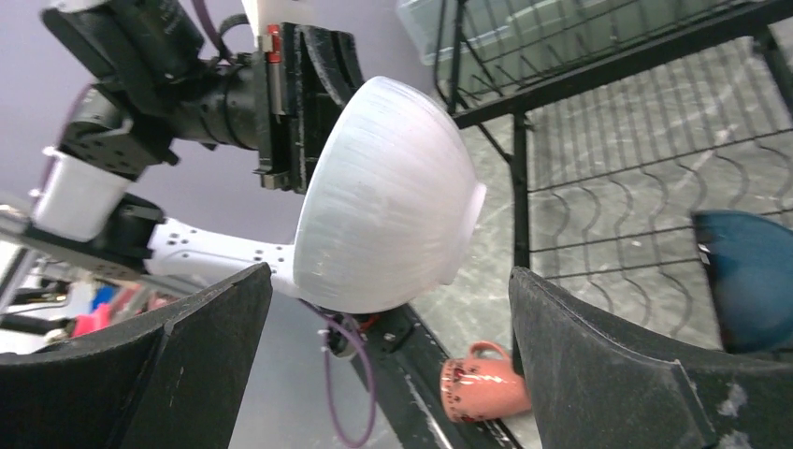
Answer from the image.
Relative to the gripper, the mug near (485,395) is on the right.
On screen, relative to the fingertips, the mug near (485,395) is lower.
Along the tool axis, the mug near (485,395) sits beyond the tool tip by 2.2 in.
